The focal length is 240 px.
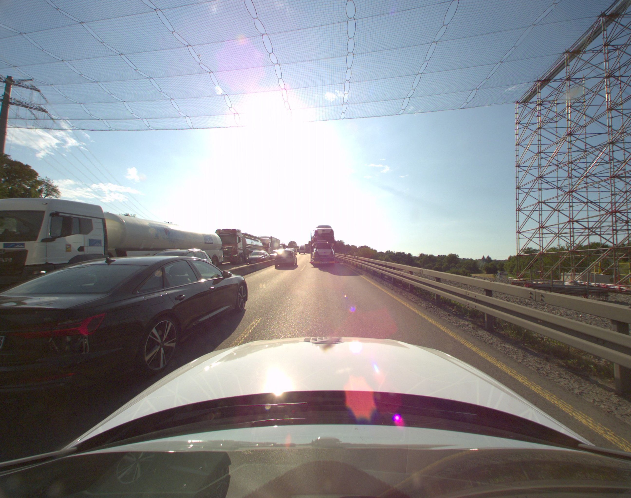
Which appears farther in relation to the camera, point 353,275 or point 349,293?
point 353,275

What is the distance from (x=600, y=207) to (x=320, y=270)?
2153 cm

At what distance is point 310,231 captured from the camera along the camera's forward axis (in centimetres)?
2474

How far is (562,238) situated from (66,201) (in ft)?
95.1

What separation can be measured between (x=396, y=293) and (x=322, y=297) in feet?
8.38

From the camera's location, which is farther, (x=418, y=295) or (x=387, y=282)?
(x=387, y=282)

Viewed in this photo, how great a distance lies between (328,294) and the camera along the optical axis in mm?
8129

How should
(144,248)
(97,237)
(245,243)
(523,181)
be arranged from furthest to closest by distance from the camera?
(245,243) > (523,181) > (144,248) > (97,237)

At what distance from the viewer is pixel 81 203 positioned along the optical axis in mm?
8560

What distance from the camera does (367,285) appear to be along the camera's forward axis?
9735 mm

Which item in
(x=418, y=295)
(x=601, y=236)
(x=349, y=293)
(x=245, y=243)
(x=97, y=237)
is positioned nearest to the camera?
(x=418, y=295)

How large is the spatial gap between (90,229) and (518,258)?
28436 millimetres

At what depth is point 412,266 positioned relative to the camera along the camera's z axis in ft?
27.9

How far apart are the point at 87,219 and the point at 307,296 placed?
8554 millimetres

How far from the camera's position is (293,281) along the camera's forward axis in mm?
11241

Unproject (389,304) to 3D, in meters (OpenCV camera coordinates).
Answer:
(1.90, 1.52, 6.46)

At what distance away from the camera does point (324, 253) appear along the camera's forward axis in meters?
20.4

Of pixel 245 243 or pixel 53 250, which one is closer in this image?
pixel 53 250

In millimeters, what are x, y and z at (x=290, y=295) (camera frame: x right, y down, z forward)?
(-969, 1567, 7751)

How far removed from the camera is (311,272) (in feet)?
51.4

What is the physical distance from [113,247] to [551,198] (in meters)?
27.5

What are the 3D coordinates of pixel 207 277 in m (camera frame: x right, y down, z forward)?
(-2.08, 0.55, 4.36)

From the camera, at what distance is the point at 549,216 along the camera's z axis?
17.5 meters
